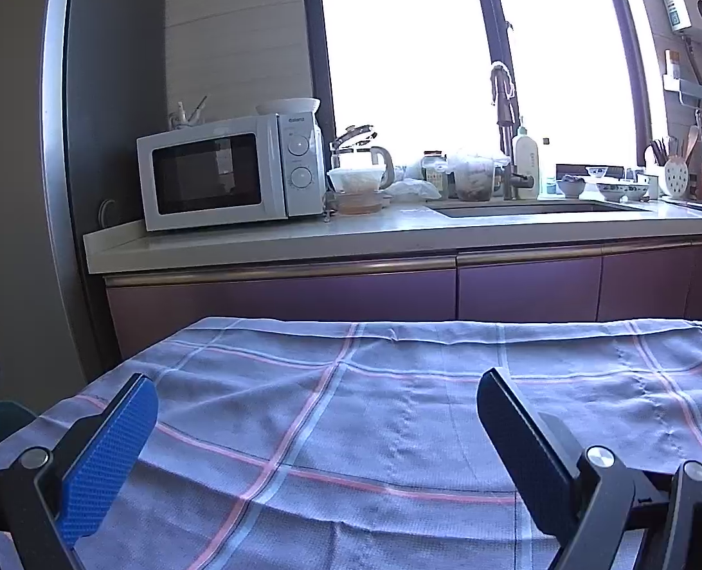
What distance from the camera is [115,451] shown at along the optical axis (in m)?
0.079

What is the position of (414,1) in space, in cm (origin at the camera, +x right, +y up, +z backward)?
(26.2, 103.5, -116.9)

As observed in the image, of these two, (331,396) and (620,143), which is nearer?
(331,396)

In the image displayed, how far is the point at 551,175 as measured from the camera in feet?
3.924

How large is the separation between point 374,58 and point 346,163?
0.442 meters

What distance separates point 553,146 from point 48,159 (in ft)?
4.847

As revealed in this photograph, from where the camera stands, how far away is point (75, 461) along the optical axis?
63 millimetres

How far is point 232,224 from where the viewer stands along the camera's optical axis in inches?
36.48

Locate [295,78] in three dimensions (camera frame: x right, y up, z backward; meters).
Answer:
(-0.169, 0.664, -1.140)

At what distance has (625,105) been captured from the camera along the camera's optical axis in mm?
1281

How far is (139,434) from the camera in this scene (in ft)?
0.310

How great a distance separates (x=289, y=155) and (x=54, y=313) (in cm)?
62.9

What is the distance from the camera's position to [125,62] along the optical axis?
83.5 centimetres

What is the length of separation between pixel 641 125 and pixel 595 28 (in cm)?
46.3

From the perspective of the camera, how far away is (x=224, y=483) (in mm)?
234

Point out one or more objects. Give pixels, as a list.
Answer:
- sink [524, 207]

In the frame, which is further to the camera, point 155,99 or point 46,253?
point 155,99

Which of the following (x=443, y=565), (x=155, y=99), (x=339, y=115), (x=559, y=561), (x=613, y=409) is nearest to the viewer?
(x=559, y=561)
